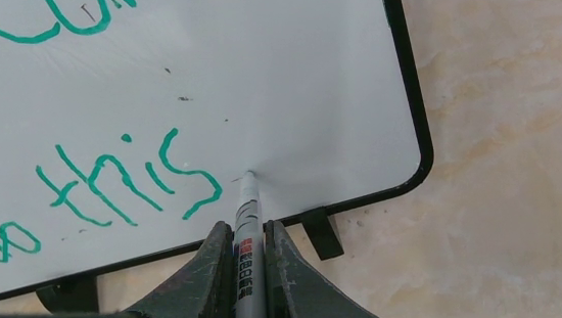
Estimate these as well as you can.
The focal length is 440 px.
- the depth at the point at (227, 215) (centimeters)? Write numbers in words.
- Twenty-two centimetres
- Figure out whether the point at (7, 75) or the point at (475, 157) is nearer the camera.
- The point at (7, 75)
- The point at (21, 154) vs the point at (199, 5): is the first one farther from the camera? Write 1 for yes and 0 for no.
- 1
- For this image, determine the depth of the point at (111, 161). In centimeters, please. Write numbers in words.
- Twenty centimetres
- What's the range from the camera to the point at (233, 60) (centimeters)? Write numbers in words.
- Eighteen centimetres
